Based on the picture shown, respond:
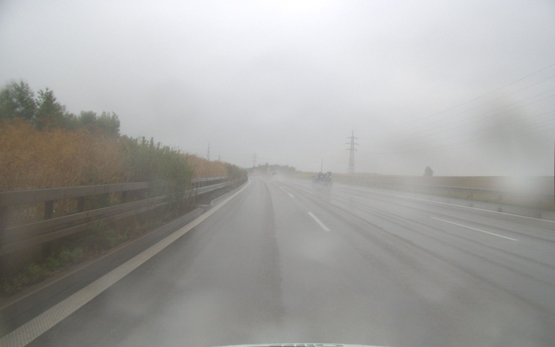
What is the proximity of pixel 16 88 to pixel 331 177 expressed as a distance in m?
41.1

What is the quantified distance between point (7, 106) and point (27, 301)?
59.1m

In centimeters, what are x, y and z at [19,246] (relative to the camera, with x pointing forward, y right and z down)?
(592, -333, 92)

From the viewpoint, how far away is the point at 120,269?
729 centimetres

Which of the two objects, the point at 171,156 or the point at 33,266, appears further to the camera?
the point at 171,156

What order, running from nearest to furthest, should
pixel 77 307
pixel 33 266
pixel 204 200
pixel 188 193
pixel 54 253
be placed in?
1. pixel 77 307
2. pixel 33 266
3. pixel 54 253
4. pixel 188 193
5. pixel 204 200

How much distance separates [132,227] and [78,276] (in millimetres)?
3718

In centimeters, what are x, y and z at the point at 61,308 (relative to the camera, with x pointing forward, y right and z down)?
(516, -244, 145)

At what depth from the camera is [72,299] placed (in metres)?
5.57

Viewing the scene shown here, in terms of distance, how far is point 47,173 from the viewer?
25.6 ft

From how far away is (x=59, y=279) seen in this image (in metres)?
6.34

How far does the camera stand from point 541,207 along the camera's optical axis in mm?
23404

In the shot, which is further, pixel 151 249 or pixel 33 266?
pixel 151 249

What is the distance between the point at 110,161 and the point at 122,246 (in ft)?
9.39

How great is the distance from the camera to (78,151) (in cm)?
991

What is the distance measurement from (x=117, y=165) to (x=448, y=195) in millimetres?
28713

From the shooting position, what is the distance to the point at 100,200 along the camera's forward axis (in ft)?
33.8

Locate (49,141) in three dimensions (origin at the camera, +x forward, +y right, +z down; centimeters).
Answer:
(904, -450, -54)

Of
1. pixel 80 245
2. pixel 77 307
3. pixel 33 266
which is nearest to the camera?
pixel 77 307

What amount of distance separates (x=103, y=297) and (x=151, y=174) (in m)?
7.97

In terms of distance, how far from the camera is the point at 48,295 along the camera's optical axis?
5.58 meters

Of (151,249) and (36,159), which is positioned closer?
(36,159)

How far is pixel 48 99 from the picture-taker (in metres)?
63.7
